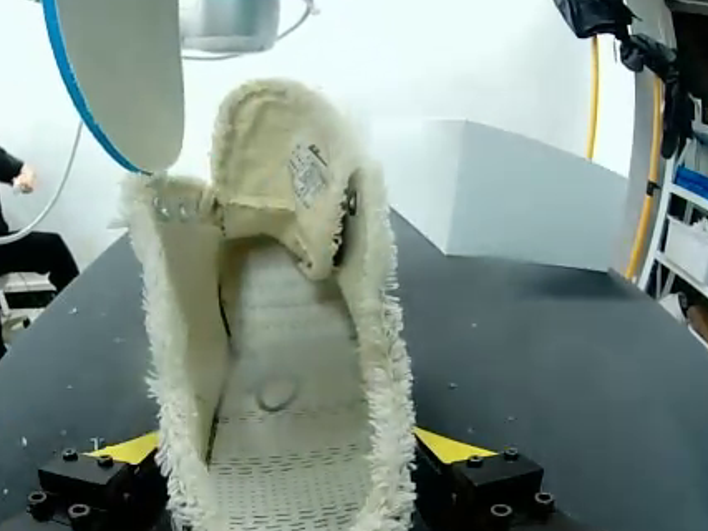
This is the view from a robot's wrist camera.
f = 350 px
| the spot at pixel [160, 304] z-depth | 9.4 centimetres |
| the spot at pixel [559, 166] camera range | 34.2 centimetres |
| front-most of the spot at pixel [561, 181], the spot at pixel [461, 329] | The spot at pixel [461, 329] |
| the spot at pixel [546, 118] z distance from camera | 151.2 centimetres |
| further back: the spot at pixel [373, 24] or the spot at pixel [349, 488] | The spot at pixel [373, 24] |
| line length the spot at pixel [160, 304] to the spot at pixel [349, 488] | 8.6 centimetres |
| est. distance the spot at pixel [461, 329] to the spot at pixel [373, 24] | 152.8 centimetres |
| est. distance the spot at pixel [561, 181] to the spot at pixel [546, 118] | 155.3 centimetres |
